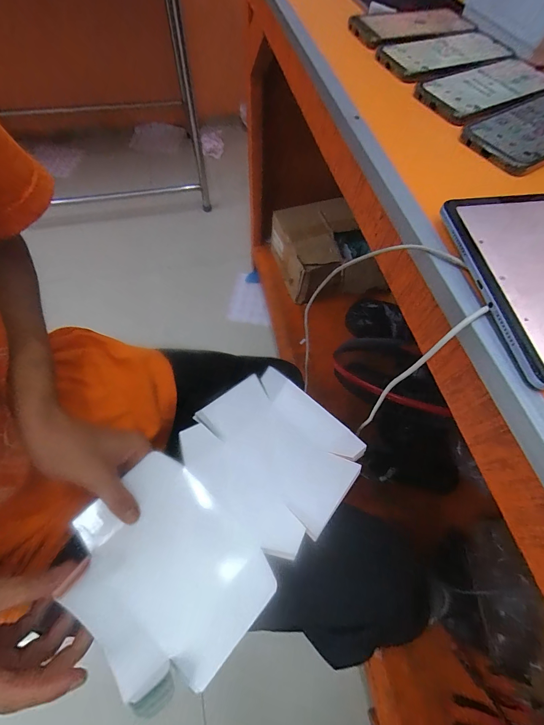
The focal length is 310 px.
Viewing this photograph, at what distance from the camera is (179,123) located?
148.4 centimetres

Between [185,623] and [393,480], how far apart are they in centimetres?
66.7

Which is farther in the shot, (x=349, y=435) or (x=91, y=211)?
(x=91, y=211)

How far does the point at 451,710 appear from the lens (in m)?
0.627

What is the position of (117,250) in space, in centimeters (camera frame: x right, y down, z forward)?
(-60.4, -43.7, 122.3)

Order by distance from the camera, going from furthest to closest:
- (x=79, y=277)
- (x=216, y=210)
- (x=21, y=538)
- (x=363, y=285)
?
(x=216, y=210)
(x=79, y=277)
(x=363, y=285)
(x=21, y=538)

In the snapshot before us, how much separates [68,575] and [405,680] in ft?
2.543

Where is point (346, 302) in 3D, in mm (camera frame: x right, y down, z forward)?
(240, -193, 1016)

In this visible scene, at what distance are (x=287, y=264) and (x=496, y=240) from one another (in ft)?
2.723

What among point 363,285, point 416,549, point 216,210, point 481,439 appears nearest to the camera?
point 481,439

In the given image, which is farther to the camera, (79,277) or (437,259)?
(79,277)

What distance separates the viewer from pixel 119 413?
0.397 metres

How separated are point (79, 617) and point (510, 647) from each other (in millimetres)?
743

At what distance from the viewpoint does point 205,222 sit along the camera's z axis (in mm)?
1349

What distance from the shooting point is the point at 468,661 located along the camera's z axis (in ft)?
2.153

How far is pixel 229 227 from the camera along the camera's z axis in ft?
4.455

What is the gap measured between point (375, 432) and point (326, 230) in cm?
60.4

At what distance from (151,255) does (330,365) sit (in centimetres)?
83.7

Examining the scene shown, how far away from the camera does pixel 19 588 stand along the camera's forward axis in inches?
9.52

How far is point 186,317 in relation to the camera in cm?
123.6

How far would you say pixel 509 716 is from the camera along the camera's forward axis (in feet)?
1.999

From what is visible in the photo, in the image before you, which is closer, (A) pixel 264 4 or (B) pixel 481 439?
(B) pixel 481 439

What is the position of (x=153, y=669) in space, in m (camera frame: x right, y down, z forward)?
(-0.094, 0.245, 0.249)
